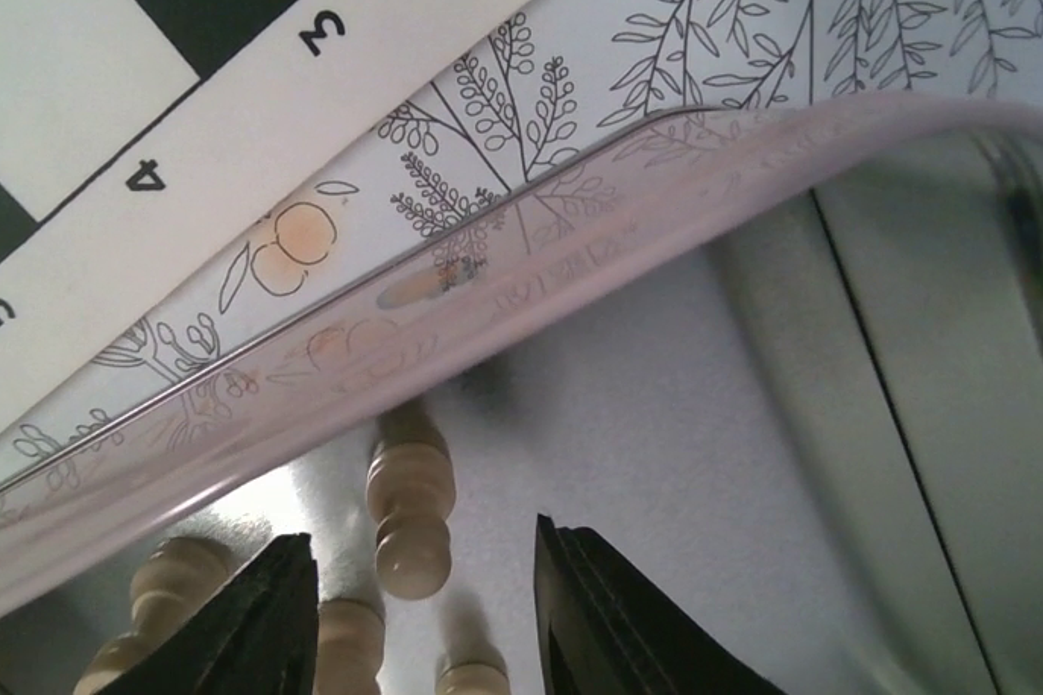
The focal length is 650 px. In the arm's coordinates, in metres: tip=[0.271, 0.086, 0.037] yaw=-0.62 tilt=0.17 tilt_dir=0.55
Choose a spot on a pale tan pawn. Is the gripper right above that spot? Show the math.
Pale tan pawn: at (412, 474)
Spot straight below the gripper: (439, 566)
Gap right in the picture ≈ -0.004 m
Gap up in the picture ≈ 0.007 m
Picture right, in the arm's axes = (cos(yaw), sin(yaw)) = (cos(-0.62), sin(-0.62)) = (0.814, -0.581)
Picture up, in the arm's axes = (-sin(yaw), cos(yaw)) = (0.581, 0.814)
Move = gap right · picture right + gap up · picture up = -0.004 · (0.814, -0.581) + 0.007 · (0.581, 0.814) = (0.001, 0.008) m
New position = tip + move = (0.271, 0.086) + (0.001, 0.008) = (0.272, 0.094) m
Distance to move = √(0.001² + 0.008²) = 0.008 m
Lined up (within 0.02 m)? 0.008 < 0.02, so yes
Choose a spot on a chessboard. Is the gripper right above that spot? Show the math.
Chessboard: at (55, 122)
Spot straight below the gripper: (439, 566)
Gap right in the picture ≈ -0.060 m
Gap up in the picture ≈ 0.064 m
Picture right, in the arm's axes = (cos(yaw), sin(yaw)) = (cos(-0.62), sin(-0.62)) = (0.814, -0.581)
Picture up, in the arm's axes = (-sin(yaw), cos(yaw)) = (0.581, 0.814)
Move = gap right · picture right + gap up · picture up = -0.060 · (0.814, -0.581) + 0.064 · (0.581, 0.814) = (-0.012, 0.087) m
New position = tip + move = (0.271, 0.086) + (-0.012, 0.087) = (0.259, 0.173) m
Distance to move = √((-0.012)² + 0.087²) = 0.088 m
Lined up (within 0.02 m)? 0.088 ≥ 0.02, so no
